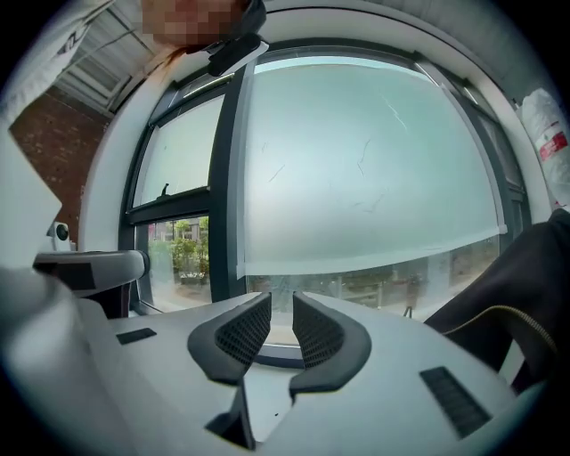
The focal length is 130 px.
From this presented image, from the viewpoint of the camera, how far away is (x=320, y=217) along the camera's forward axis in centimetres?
48.5

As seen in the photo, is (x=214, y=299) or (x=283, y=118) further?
(x=283, y=118)

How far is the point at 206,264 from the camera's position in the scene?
525 millimetres

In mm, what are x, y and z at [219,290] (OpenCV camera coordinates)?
(-221, 222, 400)

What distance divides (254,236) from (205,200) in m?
0.251

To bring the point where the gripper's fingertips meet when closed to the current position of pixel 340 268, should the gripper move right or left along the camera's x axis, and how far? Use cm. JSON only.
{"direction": "right", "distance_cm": 20.9}

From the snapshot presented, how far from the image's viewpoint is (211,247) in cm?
42.5

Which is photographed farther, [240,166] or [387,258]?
[240,166]

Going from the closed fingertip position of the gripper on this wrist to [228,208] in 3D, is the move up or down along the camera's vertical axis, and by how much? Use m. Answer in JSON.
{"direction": "up", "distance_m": 0.109}

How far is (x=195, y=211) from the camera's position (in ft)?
1.667

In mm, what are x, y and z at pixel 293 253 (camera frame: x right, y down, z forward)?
(32, 104, 486)

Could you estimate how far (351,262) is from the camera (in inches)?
17.63

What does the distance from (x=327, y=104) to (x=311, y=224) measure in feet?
2.082

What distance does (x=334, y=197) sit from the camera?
48.4cm

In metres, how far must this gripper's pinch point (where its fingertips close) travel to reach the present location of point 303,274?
0.401

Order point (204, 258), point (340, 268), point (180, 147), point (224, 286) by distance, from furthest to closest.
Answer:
1. point (180, 147)
2. point (204, 258)
3. point (340, 268)
4. point (224, 286)

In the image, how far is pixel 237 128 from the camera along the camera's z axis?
0.510 metres

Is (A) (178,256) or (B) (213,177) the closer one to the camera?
(B) (213,177)

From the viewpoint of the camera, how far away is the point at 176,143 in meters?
0.634

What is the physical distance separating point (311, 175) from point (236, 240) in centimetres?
38.0

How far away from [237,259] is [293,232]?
0.754 ft

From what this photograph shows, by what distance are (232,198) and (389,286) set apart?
70.8 centimetres

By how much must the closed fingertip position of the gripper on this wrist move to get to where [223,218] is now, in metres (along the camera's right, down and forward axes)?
(-0.197, -0.075, 0.320)

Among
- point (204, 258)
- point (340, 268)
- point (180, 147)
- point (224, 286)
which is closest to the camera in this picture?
point (224, 286)

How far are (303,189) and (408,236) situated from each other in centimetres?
46.4

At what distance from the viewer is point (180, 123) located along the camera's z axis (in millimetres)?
665

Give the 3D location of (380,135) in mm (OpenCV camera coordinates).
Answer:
(445, -415, 474)
